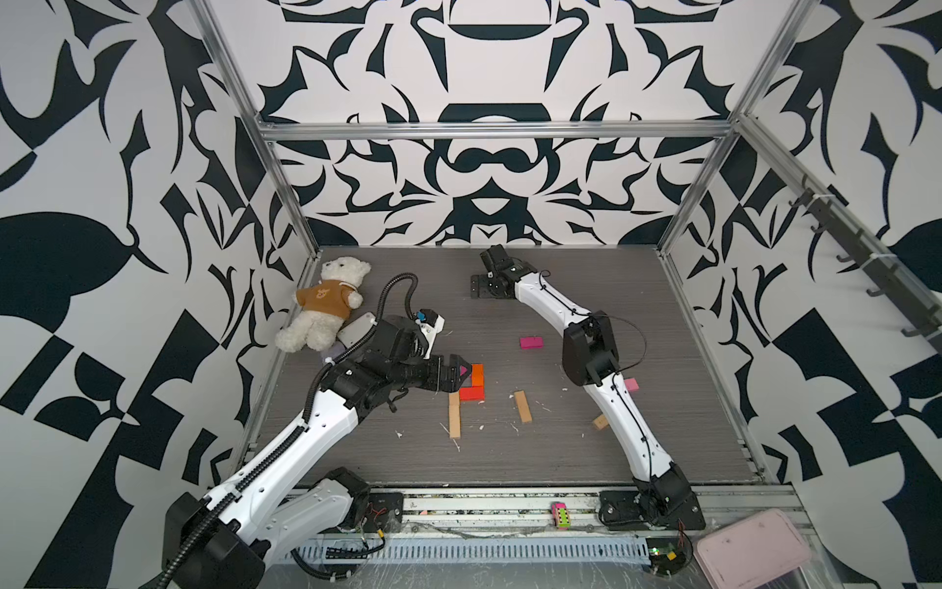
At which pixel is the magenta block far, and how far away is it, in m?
(527, 342), 1.000 m
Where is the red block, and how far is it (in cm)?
(475, 393), 91.3 cm
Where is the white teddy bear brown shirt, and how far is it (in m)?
(326, 305), 0.996 m
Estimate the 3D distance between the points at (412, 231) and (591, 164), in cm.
58.9
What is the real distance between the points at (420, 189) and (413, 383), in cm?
64.8
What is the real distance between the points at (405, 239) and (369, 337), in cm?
69.9
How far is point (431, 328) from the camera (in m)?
0.698
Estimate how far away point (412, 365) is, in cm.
64.9
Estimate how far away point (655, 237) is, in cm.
125.7
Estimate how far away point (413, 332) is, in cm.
60.2
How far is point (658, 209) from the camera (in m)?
1.173
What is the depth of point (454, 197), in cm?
113.7
